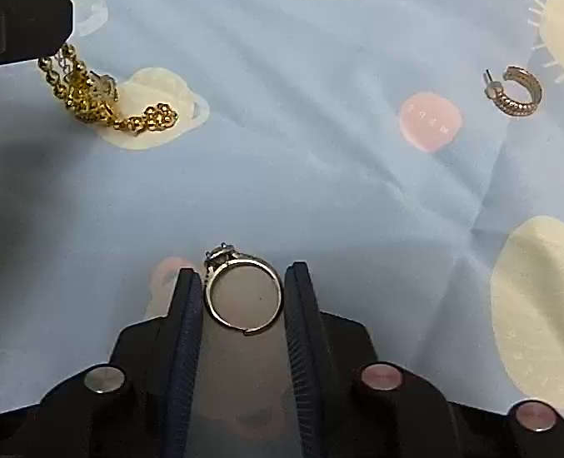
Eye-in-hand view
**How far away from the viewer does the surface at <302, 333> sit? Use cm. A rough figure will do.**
10 cm

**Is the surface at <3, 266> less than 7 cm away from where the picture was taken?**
nope

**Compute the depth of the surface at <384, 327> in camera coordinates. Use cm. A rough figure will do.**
12 cm

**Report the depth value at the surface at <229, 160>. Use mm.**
149 mm

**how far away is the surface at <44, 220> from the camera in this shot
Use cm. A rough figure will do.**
15 cm

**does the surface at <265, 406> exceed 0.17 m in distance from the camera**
nope

